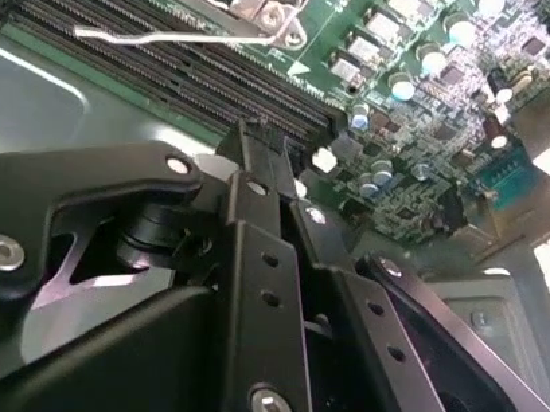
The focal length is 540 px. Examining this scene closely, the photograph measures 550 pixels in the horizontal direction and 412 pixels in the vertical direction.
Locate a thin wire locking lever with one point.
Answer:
(175,35)

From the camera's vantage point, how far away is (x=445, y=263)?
249mm

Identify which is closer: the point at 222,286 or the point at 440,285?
the point at 222,286

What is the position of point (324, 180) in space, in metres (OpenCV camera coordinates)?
(0.022, -0.012, 0.246)

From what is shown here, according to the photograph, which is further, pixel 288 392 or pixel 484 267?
pixel 484 267

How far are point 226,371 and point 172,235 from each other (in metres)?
0.05

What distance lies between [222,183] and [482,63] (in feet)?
0.41

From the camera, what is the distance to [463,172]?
240mm

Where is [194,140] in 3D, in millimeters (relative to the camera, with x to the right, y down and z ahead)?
(-36, -29, 233)

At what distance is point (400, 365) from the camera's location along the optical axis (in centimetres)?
8.6

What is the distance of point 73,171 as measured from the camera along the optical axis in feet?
0.30

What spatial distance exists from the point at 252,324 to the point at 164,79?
0.15 metres

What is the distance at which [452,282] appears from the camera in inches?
8.55

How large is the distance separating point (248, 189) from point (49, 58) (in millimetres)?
134

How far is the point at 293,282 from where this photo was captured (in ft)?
0.31

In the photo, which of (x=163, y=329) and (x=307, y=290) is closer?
(x=163, y=329)

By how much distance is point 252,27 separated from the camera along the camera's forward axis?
7.63 inches

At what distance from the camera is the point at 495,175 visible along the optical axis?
235 mm
